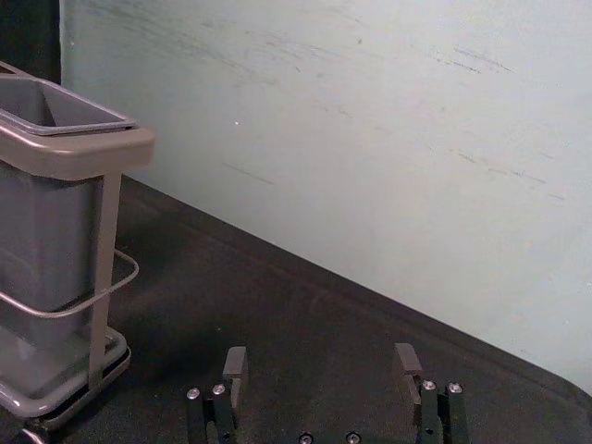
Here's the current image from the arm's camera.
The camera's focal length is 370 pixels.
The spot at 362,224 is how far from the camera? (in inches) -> 28.4 inches
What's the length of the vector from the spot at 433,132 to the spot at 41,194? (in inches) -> 23.6 inches
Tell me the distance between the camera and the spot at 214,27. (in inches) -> 26.5 inches
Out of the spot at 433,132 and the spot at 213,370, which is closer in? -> The spot at 213,370
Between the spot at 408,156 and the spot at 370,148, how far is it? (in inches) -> 2.7 inches
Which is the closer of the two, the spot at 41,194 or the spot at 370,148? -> The spot at 41,194
